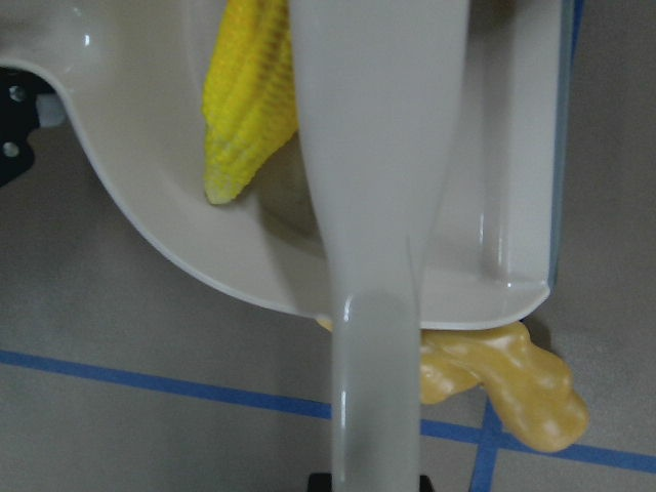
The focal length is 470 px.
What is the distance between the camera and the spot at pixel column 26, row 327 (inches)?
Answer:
~11.5 inches
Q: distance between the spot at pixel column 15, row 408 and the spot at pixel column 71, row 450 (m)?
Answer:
~0.046 meters
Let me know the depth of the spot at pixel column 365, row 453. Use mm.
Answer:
~113 millimeters
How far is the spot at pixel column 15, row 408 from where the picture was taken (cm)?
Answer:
~31.4 centimeters
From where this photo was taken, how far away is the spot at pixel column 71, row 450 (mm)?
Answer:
~315 millimeters
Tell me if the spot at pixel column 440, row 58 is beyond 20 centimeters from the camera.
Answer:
No
